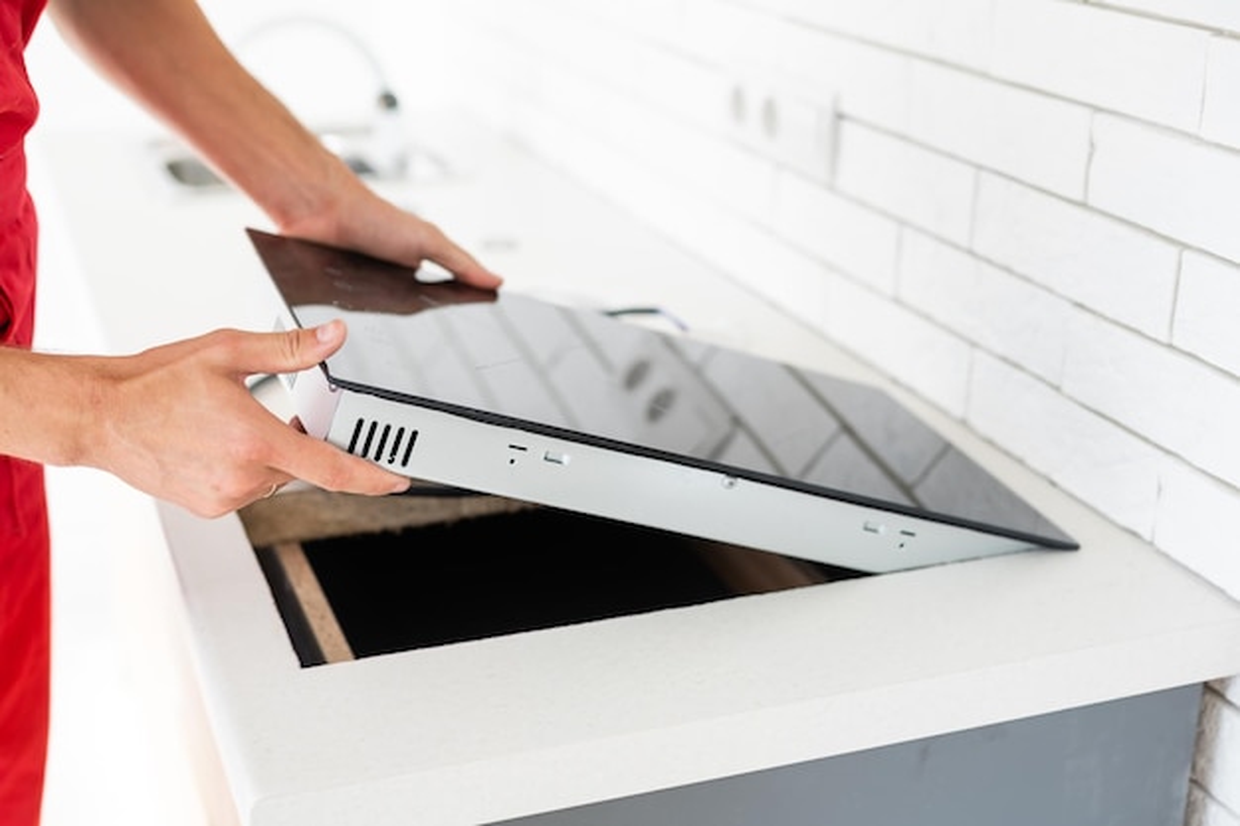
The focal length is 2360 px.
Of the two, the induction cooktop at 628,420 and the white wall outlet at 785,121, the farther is the white wall outlet.
